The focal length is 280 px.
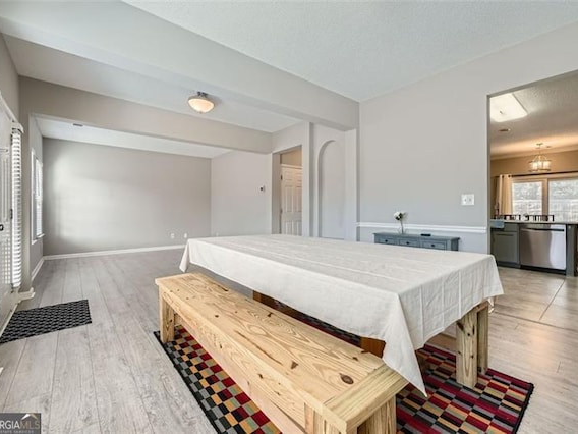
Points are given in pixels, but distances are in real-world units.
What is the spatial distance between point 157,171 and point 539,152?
9.86 metres

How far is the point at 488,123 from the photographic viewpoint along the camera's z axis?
286 centimetres

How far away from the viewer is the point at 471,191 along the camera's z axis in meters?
2.94

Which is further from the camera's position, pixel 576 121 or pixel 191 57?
pixel 576 121

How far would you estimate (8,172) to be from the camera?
2.91 metres

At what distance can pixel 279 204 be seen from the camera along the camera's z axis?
5.96 meters

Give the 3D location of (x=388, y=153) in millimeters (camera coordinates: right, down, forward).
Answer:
(1357, -863, 3737)

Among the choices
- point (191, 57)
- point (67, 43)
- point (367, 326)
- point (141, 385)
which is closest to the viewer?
point (367, 326)

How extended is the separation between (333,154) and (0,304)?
4295 mm

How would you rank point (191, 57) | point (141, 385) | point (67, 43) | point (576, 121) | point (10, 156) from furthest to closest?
point (576, 121), point (10, 156), point (191, 57), point (67, 43), point (141, 385)

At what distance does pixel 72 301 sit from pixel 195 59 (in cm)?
300

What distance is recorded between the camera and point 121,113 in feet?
13.3

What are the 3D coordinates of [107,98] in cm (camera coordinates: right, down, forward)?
(-245, -161, 394)

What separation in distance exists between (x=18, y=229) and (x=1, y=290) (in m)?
1.04

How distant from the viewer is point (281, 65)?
3.08 metres

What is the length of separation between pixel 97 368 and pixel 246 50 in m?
2.91

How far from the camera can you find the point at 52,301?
3381 mm

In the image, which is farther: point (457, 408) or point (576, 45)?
point (576, 45)

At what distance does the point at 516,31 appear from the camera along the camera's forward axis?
2.39m

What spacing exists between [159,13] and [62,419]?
278 cm

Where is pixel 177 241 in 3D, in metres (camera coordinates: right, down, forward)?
(-3.06, 0.69, 7.94)

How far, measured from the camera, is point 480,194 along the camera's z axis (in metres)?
2.86

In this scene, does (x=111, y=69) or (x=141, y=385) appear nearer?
(x=141, y=385)
